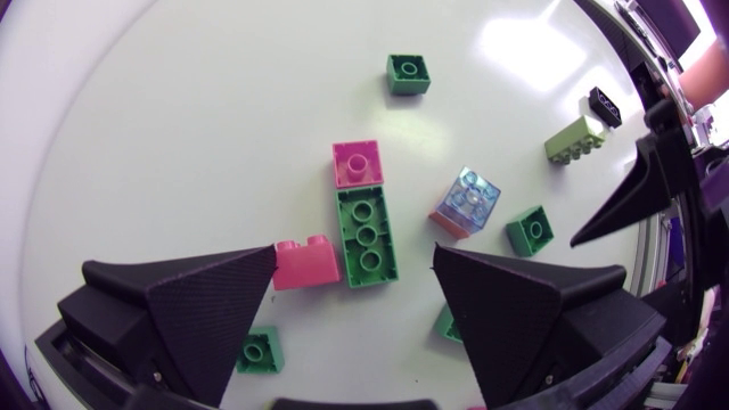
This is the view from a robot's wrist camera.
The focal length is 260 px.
Find the depth of the surface at column 205, row 179. Say it as you would aloud.
Answer: Nineteen centimetres.
Find the depth of the red brick near column 357, row 163. Say it as you would aloud.
Answer: Seventeen centimetres.
Find the depth of the surface at column 247, row 283. Say it as you would aloud.
Answer: Eight centimetres.
